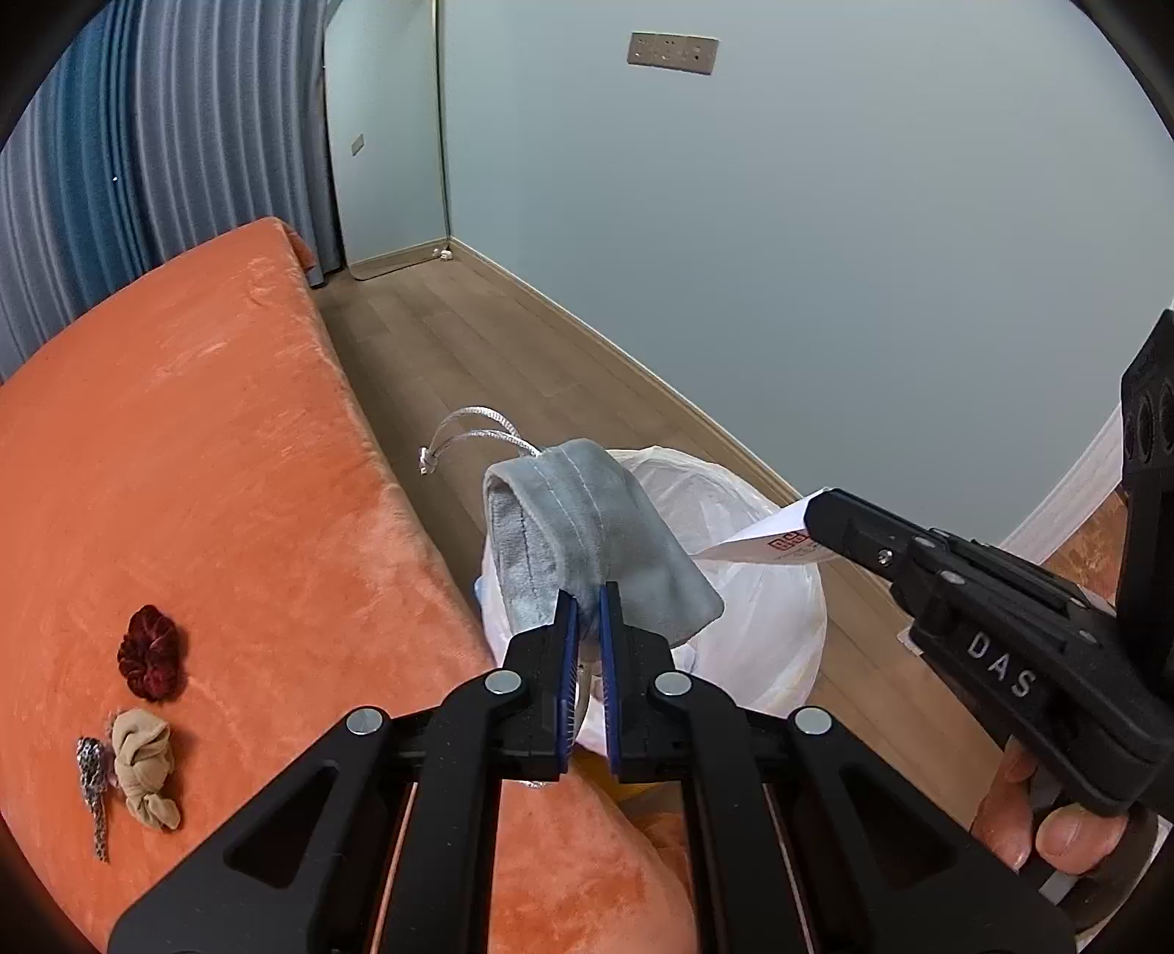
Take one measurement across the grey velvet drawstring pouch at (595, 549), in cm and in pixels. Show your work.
Real span ≈ 5.7 cm
Opposite edges: (497, 572), (670, 532)
Span in pixels = √((670 - 497)² + (572 - 532)²) = 178 px
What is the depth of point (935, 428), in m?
0.65
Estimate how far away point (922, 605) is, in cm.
8.4
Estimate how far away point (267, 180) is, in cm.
110.5
